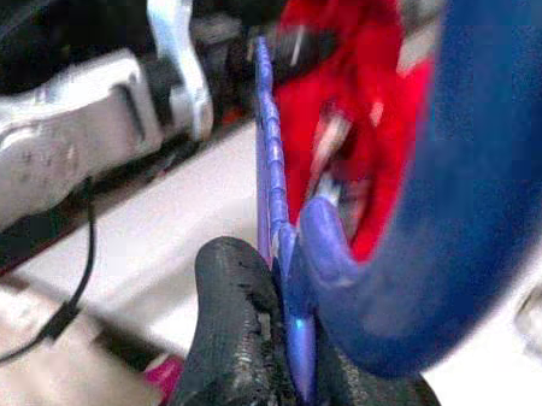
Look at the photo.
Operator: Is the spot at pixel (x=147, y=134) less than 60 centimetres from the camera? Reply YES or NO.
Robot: YES
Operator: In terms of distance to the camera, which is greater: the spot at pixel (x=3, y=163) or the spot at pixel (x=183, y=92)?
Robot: spot at pixel (x=183, y=92)
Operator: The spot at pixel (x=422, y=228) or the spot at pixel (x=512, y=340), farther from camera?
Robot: spot at pixel (x=512, y=340)
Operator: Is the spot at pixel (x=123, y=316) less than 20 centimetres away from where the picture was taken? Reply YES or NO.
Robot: NO
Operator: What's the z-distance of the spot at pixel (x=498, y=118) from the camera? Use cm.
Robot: 6.8
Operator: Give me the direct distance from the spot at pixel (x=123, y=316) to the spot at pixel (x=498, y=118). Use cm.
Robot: 43.6
